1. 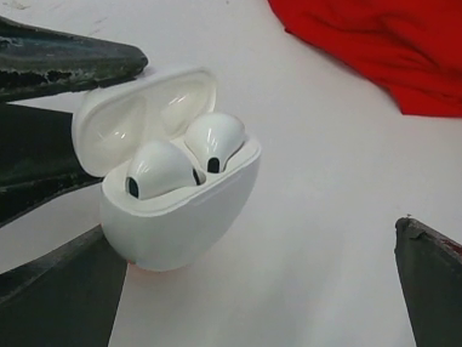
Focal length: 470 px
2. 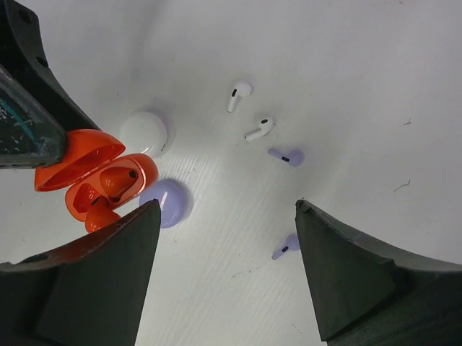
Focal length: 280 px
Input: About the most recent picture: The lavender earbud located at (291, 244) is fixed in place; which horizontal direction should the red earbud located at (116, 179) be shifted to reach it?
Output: right
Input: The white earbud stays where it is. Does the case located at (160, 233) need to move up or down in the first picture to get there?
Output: up
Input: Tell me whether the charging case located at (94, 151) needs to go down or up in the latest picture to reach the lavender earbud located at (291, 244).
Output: down
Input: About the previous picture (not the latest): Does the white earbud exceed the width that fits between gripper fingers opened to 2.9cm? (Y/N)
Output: N
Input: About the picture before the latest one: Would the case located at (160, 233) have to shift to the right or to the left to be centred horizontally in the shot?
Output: right
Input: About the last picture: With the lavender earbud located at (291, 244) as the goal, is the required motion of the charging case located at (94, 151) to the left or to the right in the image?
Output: right
